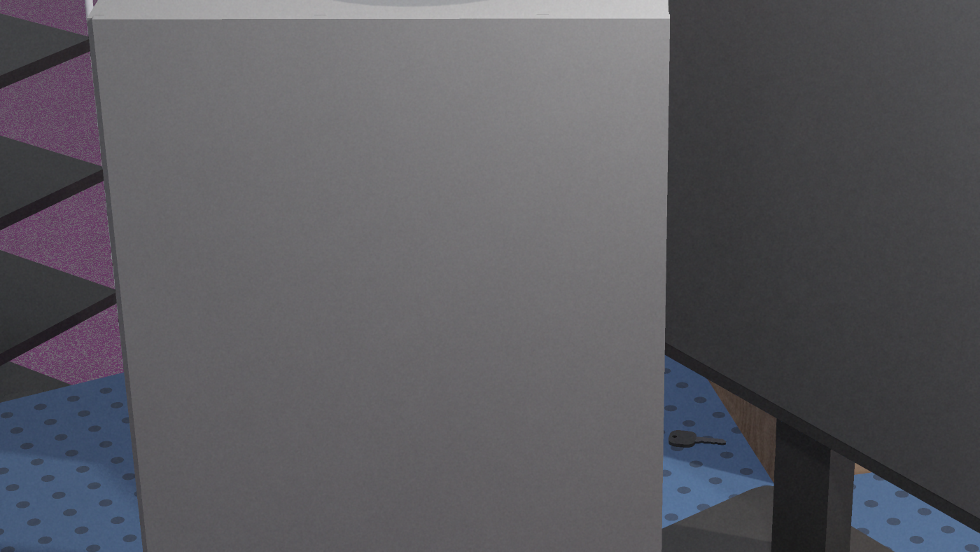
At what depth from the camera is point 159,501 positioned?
4.336 feet

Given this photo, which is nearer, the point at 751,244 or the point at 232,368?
the point at 232,368

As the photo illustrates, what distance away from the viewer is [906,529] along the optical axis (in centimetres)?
171.6

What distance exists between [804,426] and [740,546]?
0.147 m

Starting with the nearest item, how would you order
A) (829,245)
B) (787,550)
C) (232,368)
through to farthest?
(232,368), (829,245), (787,550)

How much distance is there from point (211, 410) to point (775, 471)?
1.657 ft

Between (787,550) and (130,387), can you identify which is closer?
(130,387)

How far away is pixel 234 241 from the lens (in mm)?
1243

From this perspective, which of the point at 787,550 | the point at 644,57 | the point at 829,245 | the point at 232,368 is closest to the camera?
the point at 644,57

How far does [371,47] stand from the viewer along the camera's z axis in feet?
3.900

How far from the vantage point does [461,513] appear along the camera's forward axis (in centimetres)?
131.4

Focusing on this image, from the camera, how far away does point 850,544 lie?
5.514ft

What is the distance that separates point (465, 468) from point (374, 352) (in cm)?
9.0

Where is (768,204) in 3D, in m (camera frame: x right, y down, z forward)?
(0.191, -0.049, 1.538)

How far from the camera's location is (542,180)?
47.93 inches

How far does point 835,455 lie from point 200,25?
2.013 feet

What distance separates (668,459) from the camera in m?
1.816

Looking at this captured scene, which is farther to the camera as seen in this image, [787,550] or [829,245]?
[787,550]

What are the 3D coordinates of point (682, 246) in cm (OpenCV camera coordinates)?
(14.0, -2.2, 163.0)

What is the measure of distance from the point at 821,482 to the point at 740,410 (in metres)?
0.259

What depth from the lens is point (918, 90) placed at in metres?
1.391

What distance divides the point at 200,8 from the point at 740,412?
782 mm

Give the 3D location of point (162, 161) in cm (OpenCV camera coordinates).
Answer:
(-17.8, -6.2, 122.4)
